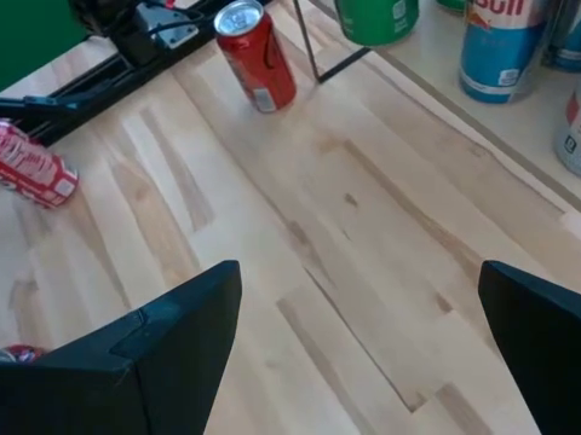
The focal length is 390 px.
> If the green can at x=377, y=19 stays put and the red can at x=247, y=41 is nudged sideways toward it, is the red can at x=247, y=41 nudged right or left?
right
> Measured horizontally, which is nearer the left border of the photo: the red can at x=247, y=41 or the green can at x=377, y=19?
the red can
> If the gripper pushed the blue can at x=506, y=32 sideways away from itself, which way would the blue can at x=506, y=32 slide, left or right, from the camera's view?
right
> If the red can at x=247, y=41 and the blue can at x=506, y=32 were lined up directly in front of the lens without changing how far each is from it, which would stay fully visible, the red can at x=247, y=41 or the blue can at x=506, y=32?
the blue can
